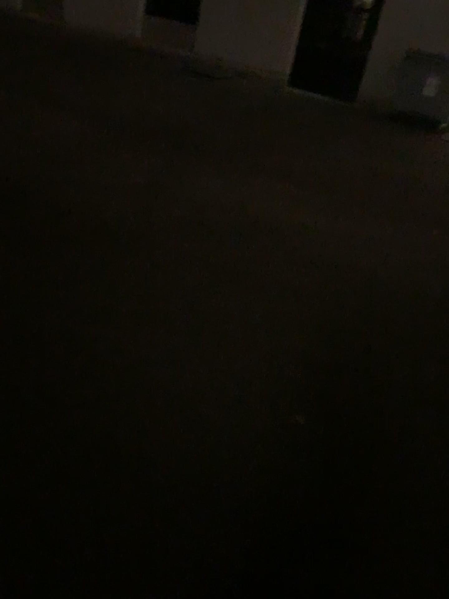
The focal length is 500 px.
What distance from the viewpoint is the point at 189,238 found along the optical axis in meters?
3.66

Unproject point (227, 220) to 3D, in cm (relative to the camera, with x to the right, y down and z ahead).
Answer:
(3, -60, 409)

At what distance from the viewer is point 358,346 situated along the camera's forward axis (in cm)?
270

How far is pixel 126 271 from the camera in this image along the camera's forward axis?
3.08m

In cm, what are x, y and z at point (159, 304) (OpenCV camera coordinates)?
(-36, 6, 280)

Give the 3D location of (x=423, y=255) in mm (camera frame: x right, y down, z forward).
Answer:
(1616, -307, 4051)

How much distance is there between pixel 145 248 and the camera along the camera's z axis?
134 inches

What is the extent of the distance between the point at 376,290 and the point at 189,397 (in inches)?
68.4

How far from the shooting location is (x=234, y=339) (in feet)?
8.50

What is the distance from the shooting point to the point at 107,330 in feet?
8.22

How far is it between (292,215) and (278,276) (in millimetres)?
1255

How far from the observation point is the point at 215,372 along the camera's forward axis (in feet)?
7.63

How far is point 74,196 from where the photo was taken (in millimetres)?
4016

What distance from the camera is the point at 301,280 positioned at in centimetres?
331
